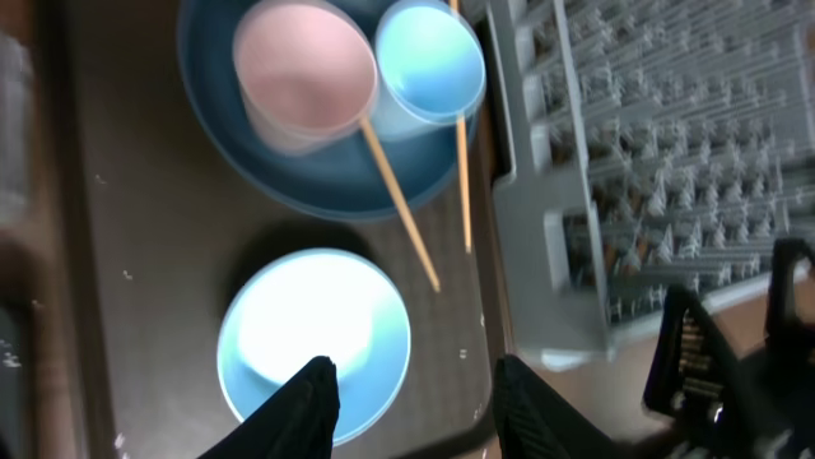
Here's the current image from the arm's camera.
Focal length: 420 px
Distance from the fingertips to the pale pink cup: 197 millimeters.
